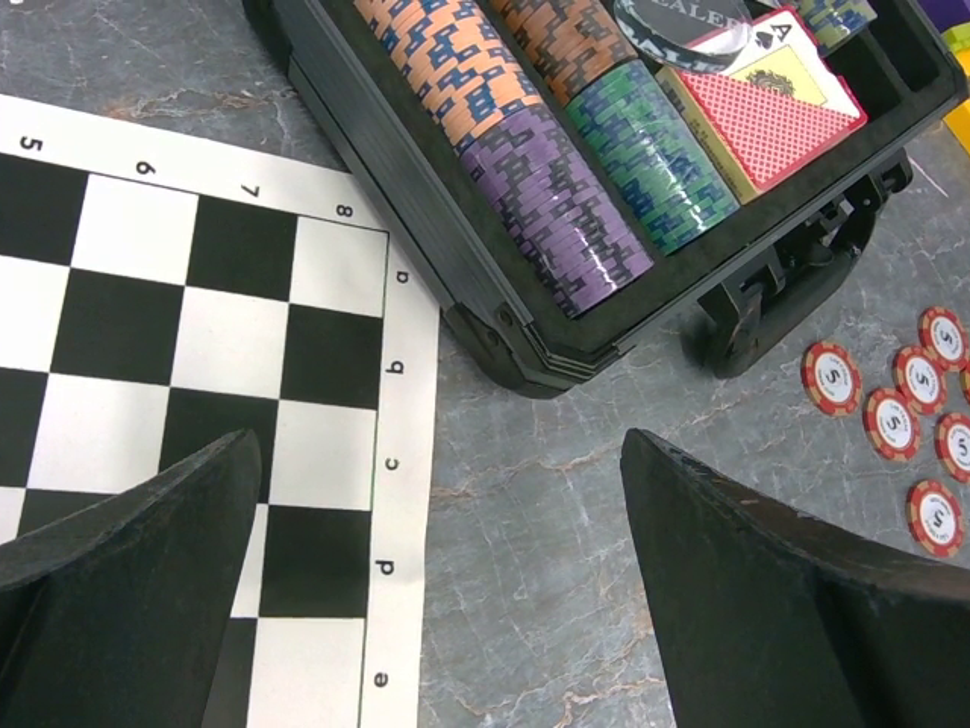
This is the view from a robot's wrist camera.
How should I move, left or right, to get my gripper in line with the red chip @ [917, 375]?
Right.

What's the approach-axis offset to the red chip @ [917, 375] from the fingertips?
0.147 m.

